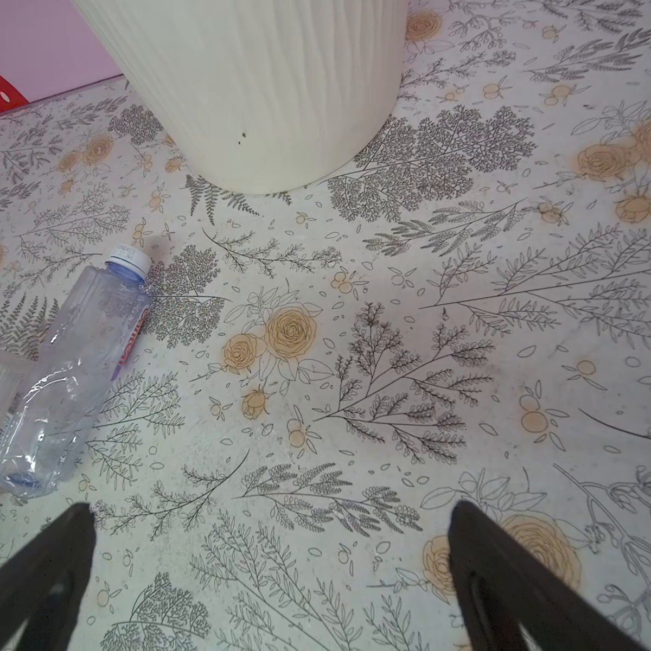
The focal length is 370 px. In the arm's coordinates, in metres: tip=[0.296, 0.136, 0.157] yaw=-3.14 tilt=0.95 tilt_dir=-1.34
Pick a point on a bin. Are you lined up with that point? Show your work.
Bin: at (251, 112)
Where the gripper would land if lowered vertically: (339, 513)
Offset right in the picture ~ -0.026 m
Offset up in the picture ~ 0.221 m
Picture right, in the arm's axes = (cos(yaw), sin(yaw)) = (cos(-3.14), sin(-3.14)) = (-1.000, -0.002)
Picture up, in the arm's axes = (-sin(yaw), cos(yaw)) = (0.002, -1.000)
Move = offset right * picture right + offset up * picture up = -0.026 * (-1.000, -0.002) + 0.221 * (0.002, -1.000) = (0.026, -0.221) m
Target = tip + move = (0.296, 0.136) + (0.026, -0.221) = (0.322, -0.085) m
Length of the move = sqrt(0.026**2 + (-0.221)**2) = 0.223 m
Lined up (within 0.02 m)? 0.223 >= 0.02, so no
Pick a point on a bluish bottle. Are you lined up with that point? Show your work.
Bluish bottle: at (72, 383)
Where the gripper would land if lowered vertically: (339, 513)
Offset right in the picture ~ -0.176 m
Offset up in the picture ~ 0.078 m
Picture right, in the arm's axes = (cos(yaw), sin(yaw)) = (cos(-3.14), sin(-3.14)) = (-1.000, -0.002)
Picture up, in the arm's axes = (-sin(yaw), cos(yaw)) = (0.002, -1.000)
Move = offset right * picture right + offset up * picture up = -0.176 * (-1.000, -0.002) + 0.078 * (0.002, -1.000) = (0.176, -0.078) m
Target = tip + move = (0.296, 0.136) + (0.176, -0.078) = (0.472, 0.058) m
Length of the move = sqrt(0.176**2 + (-0.078)**2) = 0.193 m
Lined up (within 0.02 m)? 0.193 >= 0.02, so no
